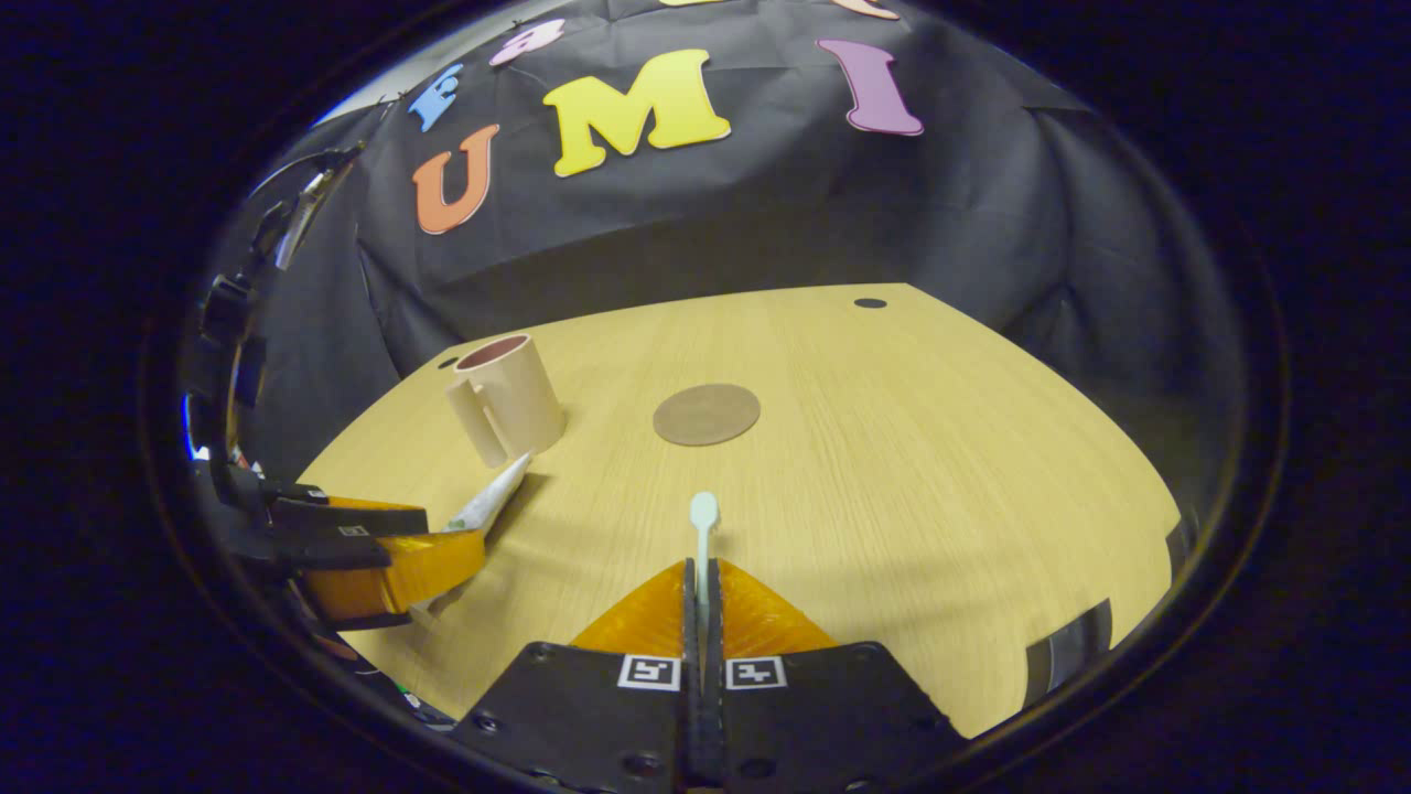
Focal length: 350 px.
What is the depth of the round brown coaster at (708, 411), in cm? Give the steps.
Physical size ~ 8.9 cm
Opposite edges: (653, 425), (758, 404)
Size in pixels = sqrt((758 - 653)**2 + (425 - 404)**2) = 107 px
Distance from the camera = focal length * physical size / size in pixels = 350 * 8.9 / 107 = 29.1 cm
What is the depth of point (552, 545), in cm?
18.6
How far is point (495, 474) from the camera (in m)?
0.257
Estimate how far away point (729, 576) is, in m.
0.123
